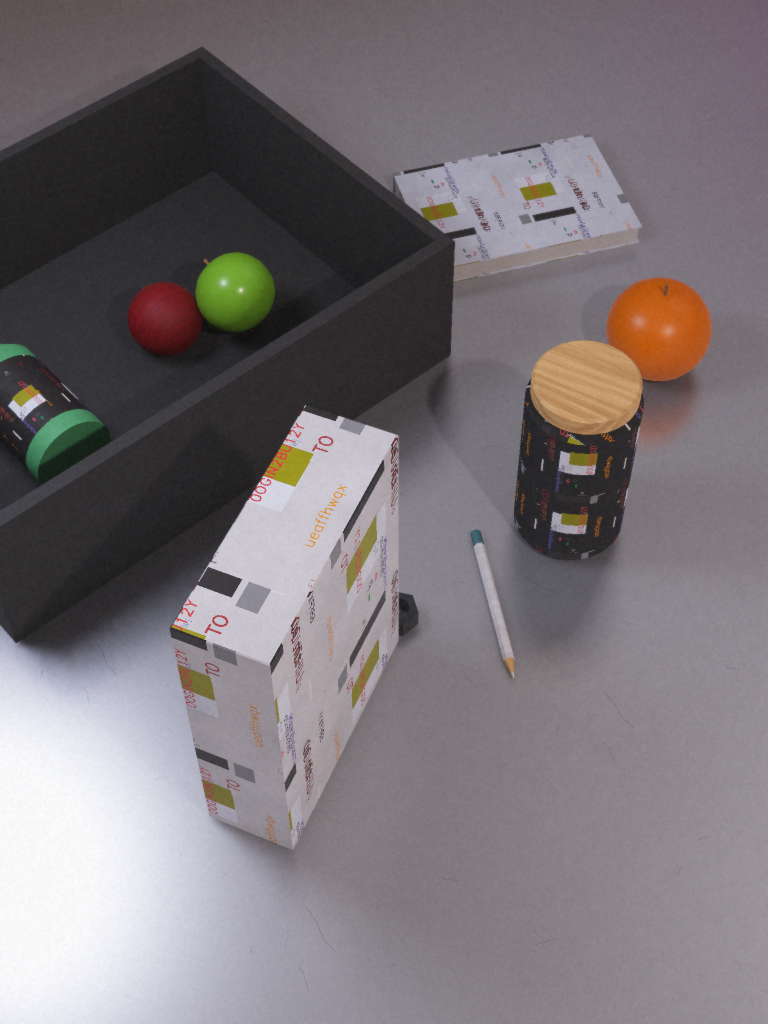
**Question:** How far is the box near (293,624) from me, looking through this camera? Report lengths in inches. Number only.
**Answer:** 32.6

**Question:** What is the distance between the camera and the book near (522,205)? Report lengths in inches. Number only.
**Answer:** 51.6

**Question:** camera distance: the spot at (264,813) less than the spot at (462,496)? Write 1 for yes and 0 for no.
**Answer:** 1

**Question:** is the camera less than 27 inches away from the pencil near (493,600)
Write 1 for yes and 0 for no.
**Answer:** 0

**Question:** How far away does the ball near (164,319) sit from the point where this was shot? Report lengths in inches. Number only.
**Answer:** 46.9

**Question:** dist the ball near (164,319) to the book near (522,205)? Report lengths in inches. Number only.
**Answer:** 12.7

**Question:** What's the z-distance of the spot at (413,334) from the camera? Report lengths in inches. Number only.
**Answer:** 46.5

